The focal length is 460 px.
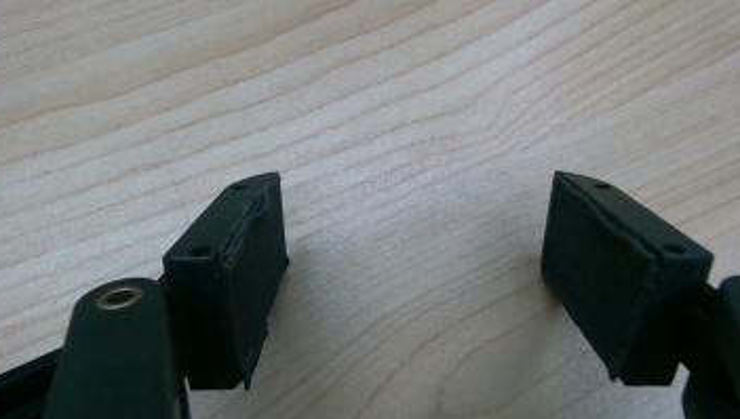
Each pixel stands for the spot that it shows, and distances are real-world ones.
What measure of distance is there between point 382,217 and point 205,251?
0.051 metres

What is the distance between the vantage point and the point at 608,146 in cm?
11.9

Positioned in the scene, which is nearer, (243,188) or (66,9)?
(243,188)

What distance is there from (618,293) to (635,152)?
0.206 ft

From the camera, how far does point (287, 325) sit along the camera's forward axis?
10.0 centimetres

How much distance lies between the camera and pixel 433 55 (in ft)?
0.443

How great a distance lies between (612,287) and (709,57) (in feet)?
0.343

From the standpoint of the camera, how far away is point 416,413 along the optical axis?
0.091 meters

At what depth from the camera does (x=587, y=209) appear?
0.080 m

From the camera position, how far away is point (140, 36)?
0.140 metres

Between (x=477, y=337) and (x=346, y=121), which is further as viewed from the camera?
(x=346, y=121)

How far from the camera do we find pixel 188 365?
0.072 metres

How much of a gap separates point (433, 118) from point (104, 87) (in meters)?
0.093

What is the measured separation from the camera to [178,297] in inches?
2.68

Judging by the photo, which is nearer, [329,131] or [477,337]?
[477,337]

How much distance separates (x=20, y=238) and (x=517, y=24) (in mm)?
148

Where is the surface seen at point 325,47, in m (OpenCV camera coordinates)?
(-0.013, -0.048, 0.137)

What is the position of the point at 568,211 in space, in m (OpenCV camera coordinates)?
(0.038, 0.000, 0.086)

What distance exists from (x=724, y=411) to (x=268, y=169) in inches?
4.01

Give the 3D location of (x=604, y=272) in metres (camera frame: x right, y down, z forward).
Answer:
(0.039, 0.011, 0.075)

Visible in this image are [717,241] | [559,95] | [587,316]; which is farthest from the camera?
[559,95]

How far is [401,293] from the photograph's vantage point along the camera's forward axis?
0.337ft

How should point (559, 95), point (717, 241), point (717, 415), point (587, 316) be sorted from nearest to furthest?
point (717, 415) < point (587, 316) < point (717, 241) < point (559, 95)
